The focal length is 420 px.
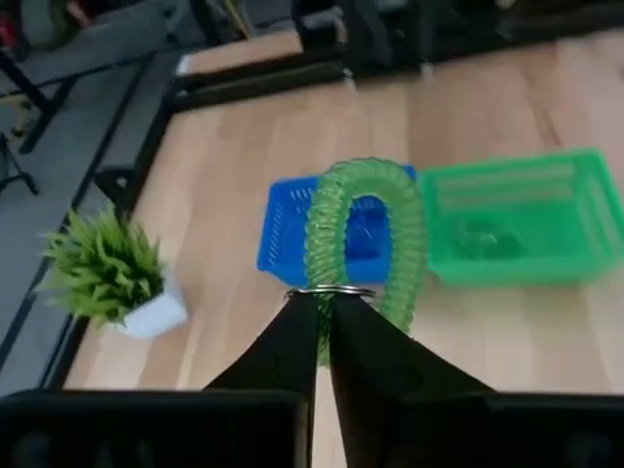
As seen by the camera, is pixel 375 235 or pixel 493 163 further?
pixel 375 235

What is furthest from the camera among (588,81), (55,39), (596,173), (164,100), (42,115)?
(55,39)

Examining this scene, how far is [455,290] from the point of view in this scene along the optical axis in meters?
0.401

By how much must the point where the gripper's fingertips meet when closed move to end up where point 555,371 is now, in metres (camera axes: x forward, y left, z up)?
(0.233, -0.189, -0.088)

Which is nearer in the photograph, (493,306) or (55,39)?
(493,306)

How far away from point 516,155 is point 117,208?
0.513 metres

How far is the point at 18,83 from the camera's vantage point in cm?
257.1

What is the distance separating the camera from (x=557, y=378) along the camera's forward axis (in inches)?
13.33

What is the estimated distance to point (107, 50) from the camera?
9.651ft

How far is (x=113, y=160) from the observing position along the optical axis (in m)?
2.140

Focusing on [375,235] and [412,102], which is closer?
[375,235]

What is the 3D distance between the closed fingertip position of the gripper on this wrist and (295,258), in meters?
0.355

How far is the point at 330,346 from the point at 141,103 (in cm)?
263.3

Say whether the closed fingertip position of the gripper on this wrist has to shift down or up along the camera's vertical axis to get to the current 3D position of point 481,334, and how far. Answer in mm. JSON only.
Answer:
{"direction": "down", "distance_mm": 67}

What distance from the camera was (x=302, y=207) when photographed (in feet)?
1.582

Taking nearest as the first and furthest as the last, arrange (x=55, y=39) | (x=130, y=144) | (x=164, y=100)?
(x=164, y=100)
(x=130, y=144)
(x=55, y=39)

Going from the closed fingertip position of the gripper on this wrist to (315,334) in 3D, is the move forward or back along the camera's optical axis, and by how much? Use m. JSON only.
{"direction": "back", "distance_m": 0.031}

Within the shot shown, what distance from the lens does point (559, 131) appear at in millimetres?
473

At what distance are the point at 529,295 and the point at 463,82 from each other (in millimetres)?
304

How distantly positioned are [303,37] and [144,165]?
1.088ft

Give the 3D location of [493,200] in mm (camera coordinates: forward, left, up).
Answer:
(431, -180, 33)

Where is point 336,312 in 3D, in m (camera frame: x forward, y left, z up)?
(0.091, -0.005, -0.017)

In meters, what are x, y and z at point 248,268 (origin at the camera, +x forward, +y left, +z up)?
(0.479, 0.073, -0.040)

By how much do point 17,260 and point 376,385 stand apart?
7.612ft

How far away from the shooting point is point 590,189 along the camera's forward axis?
0.386 metres

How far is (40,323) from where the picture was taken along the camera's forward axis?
1.636 metres

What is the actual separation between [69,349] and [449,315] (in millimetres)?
419
